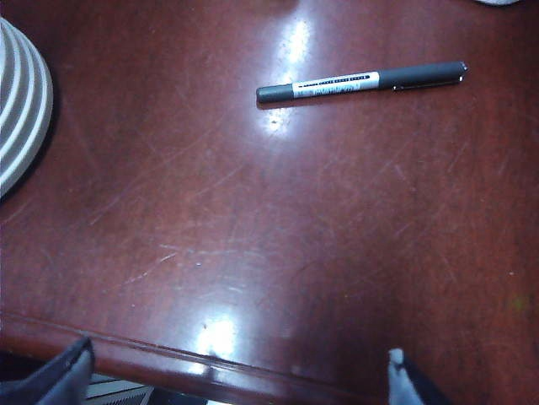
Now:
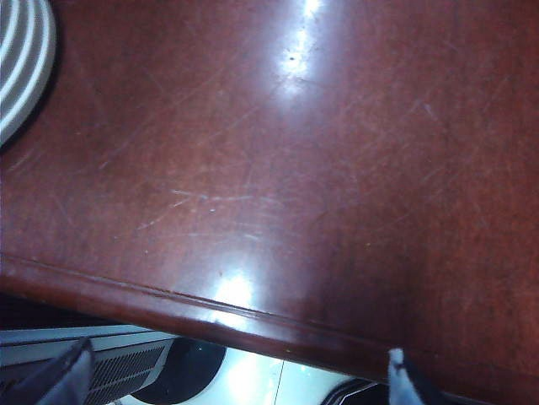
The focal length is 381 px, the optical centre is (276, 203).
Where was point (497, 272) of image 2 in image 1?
[465, 323]
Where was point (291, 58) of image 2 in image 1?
[273, 122]
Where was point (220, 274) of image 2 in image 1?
[204, 327]
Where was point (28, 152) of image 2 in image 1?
[21, 208]
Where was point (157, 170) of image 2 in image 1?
[146, 226]
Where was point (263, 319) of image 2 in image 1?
[246, 372]
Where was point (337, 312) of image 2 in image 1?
[317, 364]
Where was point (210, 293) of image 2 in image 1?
[195, 346]
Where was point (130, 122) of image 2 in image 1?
[121, 180]
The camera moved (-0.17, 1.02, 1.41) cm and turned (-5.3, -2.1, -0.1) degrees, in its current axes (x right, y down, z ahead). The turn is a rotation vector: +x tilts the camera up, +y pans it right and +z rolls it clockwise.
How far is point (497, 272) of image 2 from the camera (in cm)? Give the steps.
In image 1: (465, 323)
Lens distortion: small
With the camera's turn undone = (465, 323) rotated by (5.3, 2.1, 0.1) degrees = (478, 287)
Disparity in x = 478 - 497 = -19 px
Pixels from centre = 478 - 276 = 202 px
Depth = (focal length * move right - pixels from centre * move ahead) / disparity = (381 * (-0.17) - 202 * 1.41) / (-19) = (-64.77 - 284.82) / (-19) = -349.59 / (-19) = 18.4 cm
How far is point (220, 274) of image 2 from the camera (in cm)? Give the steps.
In image 1: (204, 327)
Lens distortion: small
With the camera's turn undone = (204, 327) rotated by (5.3, 2.1, 0.1) degrees = (220, 288)
Disparity in y = 288 - 274 = 14 px
Pixels from centre = 288 - 203 = 85 px
Depth = (focal length * move down - pixels from centre * move ahead) / disparity = (381 * 1.02 - 85 * 1.41) / 14 = (388.62 - 119.85) / 14 = 268.77 / 14 = 19.2 cm
